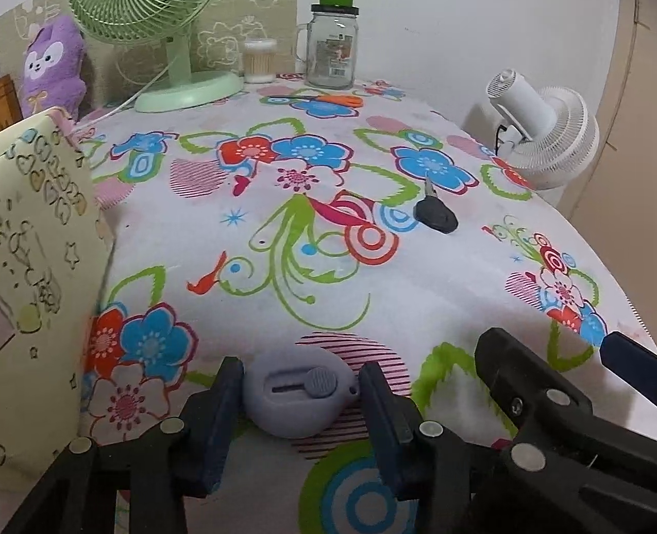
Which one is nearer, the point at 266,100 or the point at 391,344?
the point at 391,344

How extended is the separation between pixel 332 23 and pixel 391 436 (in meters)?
0.49

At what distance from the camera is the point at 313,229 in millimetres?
187

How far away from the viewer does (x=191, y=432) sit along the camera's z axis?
0.07 metres

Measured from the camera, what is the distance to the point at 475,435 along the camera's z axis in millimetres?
109

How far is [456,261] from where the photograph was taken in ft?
0.59

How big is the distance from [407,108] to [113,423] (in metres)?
0.46

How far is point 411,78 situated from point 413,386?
2.209 ft

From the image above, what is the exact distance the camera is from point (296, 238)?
18.0cm

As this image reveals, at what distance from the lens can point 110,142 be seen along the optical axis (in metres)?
0.28

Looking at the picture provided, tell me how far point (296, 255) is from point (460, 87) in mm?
710

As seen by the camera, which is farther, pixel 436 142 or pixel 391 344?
pixel 436 142

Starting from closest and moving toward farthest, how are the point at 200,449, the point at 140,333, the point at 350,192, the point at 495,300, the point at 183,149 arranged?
the point at 200,449 < the point at 140,333 < the point at 495,300 < the point at 350,192 < the point at 183,149

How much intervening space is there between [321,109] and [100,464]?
1.271ft

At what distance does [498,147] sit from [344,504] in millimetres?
722

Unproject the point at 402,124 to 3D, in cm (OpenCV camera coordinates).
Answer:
(8.9, -16.7, 34.1)

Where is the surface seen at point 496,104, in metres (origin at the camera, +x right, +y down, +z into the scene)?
(0.366, -0.348, 0.546)

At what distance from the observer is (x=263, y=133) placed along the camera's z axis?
0.29 meters

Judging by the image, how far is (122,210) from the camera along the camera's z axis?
18.9 centimetres

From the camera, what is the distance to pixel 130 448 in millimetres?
62

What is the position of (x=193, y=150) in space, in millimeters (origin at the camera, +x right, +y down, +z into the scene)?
(-120, -108, 255)

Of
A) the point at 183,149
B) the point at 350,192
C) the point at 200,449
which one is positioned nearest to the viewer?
the point at 200,449

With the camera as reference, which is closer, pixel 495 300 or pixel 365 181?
pixel 495 300
